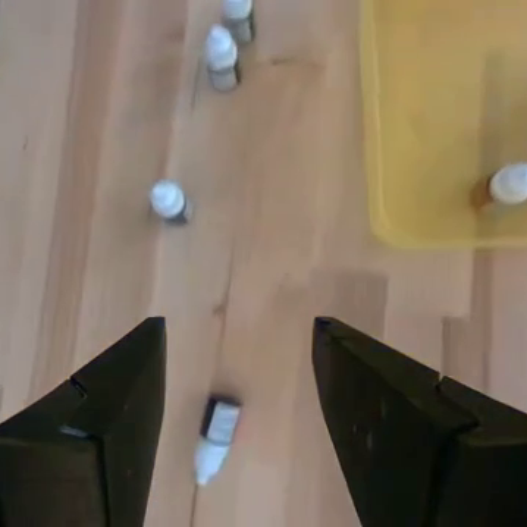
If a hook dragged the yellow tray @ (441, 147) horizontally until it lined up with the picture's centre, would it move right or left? left
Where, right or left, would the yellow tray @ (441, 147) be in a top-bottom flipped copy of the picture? right
